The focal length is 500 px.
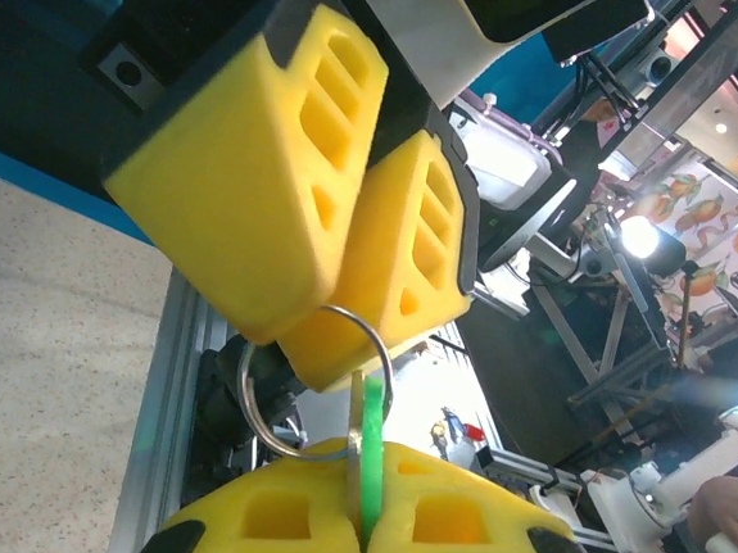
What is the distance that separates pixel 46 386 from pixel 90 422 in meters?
0.05

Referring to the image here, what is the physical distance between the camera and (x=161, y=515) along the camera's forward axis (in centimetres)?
43.8

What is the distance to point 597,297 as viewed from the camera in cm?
375.5

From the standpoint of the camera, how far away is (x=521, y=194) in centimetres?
42.7

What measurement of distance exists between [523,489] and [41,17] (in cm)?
97.3

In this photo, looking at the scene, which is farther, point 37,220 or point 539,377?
point 539,377

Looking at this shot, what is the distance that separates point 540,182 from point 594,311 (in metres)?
3.64

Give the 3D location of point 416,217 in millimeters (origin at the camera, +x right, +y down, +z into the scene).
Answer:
(9, -12, 99)

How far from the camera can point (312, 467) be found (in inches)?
3.01

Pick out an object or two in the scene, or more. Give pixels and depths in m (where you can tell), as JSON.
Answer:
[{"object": "silver keyring", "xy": [313, 384]}, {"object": "green-headed keys", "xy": [372, 452], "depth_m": 0.066}]

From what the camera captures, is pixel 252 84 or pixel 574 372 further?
pixel 574 372

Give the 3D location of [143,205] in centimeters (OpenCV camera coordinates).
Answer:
(-3.3, -1.0, 7.3)

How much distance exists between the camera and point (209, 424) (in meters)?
0.51

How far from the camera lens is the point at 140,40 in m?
0.12

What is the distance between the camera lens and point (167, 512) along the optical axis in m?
0.44

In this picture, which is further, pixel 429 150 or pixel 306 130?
pixel 429 150

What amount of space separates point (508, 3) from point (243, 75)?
8.4 centimetres

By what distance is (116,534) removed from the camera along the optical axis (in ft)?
1.33
